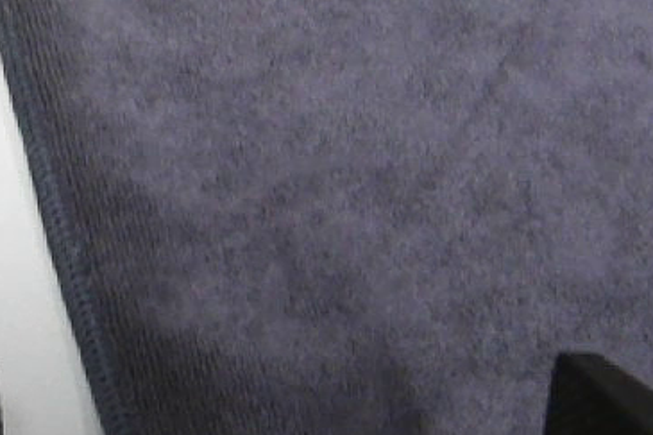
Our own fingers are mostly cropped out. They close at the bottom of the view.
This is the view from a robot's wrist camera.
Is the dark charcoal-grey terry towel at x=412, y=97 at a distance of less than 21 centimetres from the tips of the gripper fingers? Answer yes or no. yes
